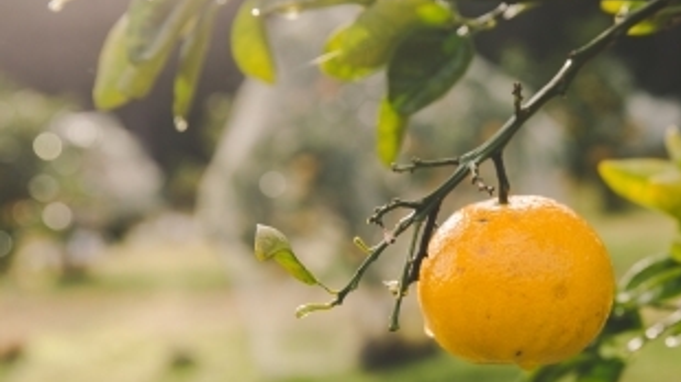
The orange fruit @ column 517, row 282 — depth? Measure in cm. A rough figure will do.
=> 59 centimetres
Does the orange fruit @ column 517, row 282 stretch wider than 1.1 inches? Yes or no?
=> yes
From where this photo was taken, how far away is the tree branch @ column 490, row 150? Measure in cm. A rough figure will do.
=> 57 centimetres
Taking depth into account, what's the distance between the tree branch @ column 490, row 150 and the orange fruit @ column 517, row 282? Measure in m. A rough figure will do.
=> 0.05 metres
